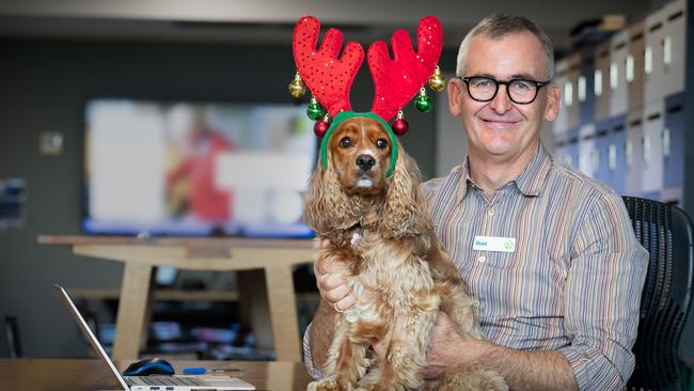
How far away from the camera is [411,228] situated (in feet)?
5.74

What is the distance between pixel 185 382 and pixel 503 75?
878 mm

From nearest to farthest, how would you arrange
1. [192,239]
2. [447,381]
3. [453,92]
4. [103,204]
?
[447,381]
[453,92]
[192,239]
[103,204]

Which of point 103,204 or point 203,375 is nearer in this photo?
point 203,375

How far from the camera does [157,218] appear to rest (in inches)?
324

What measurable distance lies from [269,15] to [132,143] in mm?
2016

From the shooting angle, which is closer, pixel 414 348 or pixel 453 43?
pixel 414 348

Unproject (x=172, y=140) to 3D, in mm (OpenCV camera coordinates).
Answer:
(-1502, -473, 8305)

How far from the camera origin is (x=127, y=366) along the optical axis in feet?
6.15

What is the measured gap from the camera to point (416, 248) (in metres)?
1.75

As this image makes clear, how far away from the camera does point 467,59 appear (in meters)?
2.01

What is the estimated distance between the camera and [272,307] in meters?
4.00

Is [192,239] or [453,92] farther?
[192,239]

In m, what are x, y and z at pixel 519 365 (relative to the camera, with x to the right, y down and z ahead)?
(0.30, 0.30, 1.69)

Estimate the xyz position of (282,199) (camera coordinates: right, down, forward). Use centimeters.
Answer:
(-55, 3, 826)

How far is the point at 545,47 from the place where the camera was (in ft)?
6.45

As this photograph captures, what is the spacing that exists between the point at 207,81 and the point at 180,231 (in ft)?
4.45

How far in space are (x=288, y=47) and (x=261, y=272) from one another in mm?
4038

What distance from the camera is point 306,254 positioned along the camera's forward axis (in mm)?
3945

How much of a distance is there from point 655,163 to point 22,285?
217 inches

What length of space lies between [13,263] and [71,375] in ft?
23.1

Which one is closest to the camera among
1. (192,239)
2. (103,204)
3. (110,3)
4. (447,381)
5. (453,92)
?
(447,381)

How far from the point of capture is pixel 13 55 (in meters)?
8.44
